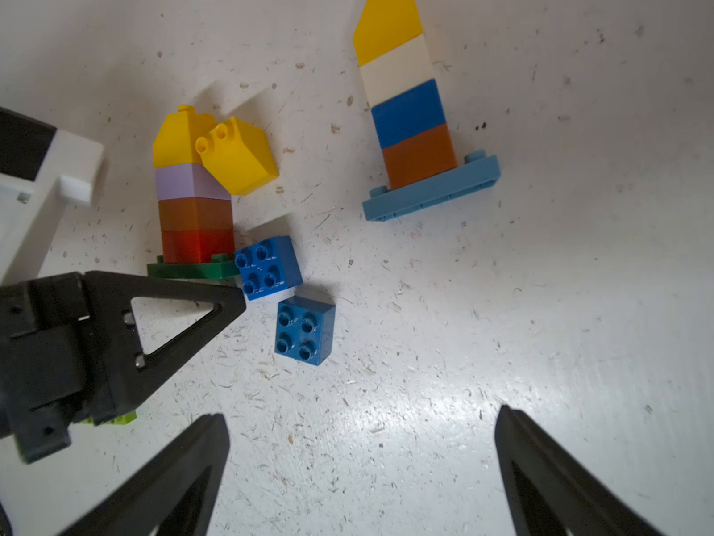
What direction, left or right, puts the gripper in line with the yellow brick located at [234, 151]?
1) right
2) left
2)
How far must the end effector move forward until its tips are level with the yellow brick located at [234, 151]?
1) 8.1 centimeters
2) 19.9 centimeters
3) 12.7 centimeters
3)
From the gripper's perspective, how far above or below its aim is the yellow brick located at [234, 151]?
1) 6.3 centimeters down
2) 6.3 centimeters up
2)
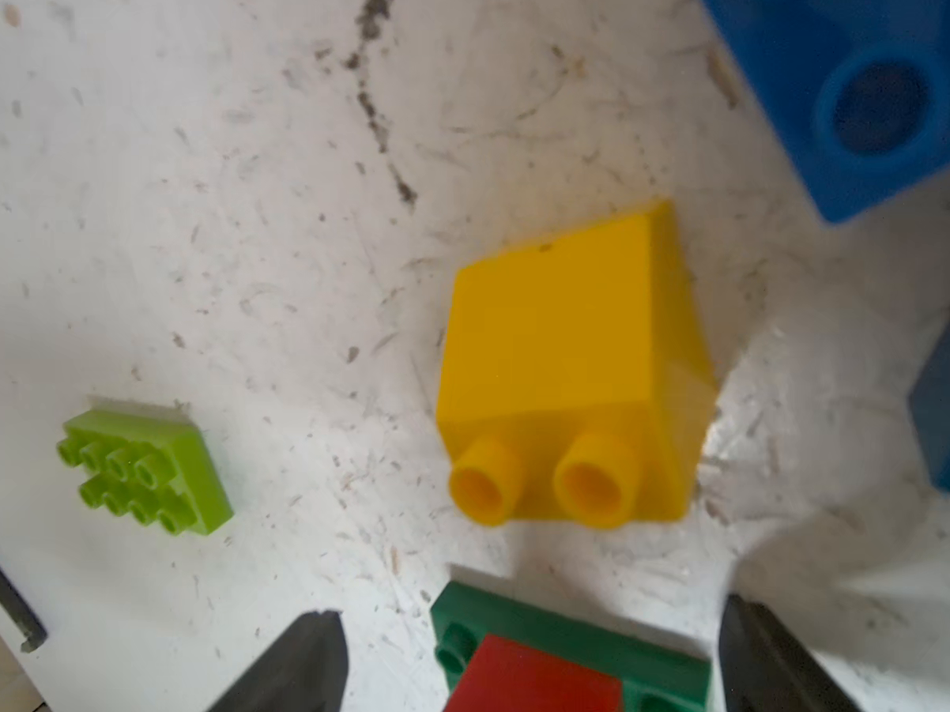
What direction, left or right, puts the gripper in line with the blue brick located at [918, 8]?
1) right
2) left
1)
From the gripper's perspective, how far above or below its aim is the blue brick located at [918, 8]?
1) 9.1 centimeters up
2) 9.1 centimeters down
1)
